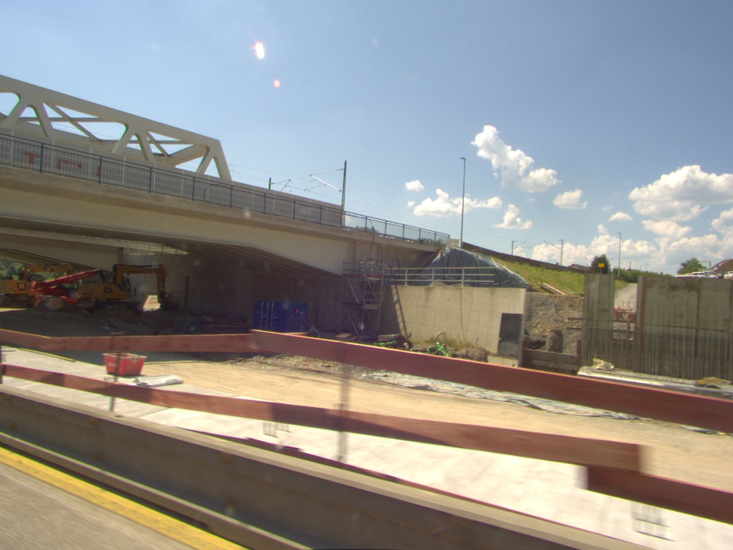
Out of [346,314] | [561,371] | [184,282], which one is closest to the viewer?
[561,371]

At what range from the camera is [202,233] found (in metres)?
26.0

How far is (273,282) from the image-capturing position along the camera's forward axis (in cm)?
3858

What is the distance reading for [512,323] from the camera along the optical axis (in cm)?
2592

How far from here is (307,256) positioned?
31.9 m

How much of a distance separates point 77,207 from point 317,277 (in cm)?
1844

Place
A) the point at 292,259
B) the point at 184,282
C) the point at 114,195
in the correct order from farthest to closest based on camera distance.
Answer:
the point at 184,282 > the point at 292,259 > the point at 114,195

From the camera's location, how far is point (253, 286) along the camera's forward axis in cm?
3970

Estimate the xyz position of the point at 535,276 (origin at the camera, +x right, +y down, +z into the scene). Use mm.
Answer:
(18542, 187, 50419)

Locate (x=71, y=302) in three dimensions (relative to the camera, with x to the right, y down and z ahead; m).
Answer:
(-25.26, 2.25, 37.39)

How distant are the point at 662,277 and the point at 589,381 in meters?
7.02

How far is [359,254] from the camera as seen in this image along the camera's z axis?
115ft

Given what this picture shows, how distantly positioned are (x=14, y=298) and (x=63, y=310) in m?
9.68

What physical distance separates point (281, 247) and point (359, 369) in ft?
44.9

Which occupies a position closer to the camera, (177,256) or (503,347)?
(503,347)

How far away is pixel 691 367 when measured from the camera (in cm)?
2341

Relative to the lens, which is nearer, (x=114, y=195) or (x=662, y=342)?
(x=114, y=195)

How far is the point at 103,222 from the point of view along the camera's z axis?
22108 millimetres

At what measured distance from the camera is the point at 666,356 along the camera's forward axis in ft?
78.7

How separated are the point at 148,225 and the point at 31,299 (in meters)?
26.8

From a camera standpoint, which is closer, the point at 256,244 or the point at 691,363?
the point at 691,363

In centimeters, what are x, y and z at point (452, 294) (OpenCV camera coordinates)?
(556, 121, 2942)

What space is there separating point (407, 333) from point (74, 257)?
37.8m
